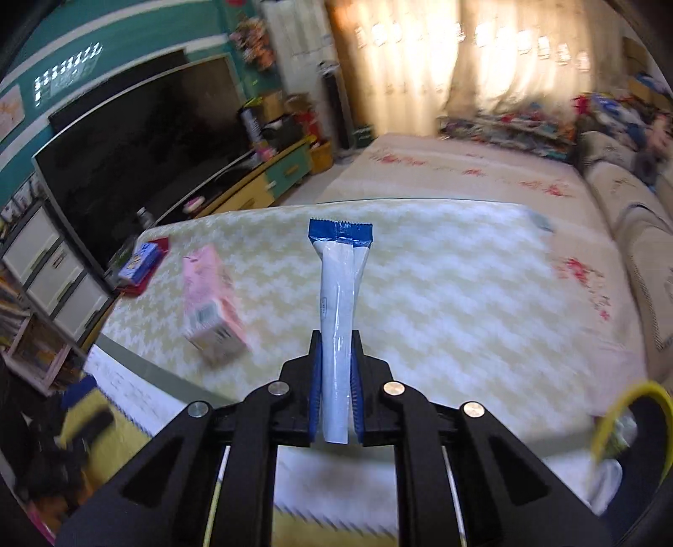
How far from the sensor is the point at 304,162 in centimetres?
193.9

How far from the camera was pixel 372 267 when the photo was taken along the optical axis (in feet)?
0.860

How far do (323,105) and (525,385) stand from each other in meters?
2.458

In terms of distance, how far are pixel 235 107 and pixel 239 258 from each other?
1852mm

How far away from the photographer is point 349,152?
7.251 ft

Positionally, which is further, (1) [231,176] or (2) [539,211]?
(1) [231,176]

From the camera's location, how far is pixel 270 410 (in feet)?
0.226

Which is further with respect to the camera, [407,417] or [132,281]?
[132,281]

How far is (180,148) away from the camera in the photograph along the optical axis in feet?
4.321

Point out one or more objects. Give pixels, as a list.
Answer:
- yellow-rimmed bin (626, 425)

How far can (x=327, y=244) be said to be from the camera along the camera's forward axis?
143mm

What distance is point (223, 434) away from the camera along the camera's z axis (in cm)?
6.4

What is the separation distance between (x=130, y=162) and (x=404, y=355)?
167.4cm

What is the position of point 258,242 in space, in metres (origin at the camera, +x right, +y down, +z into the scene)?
(-0.098, -0.042, 0.323)

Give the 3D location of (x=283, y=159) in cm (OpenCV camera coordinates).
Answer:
(-37.2, -85.4, 175.2)

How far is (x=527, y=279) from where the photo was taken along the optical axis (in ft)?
0.653

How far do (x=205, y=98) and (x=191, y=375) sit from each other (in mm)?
1866
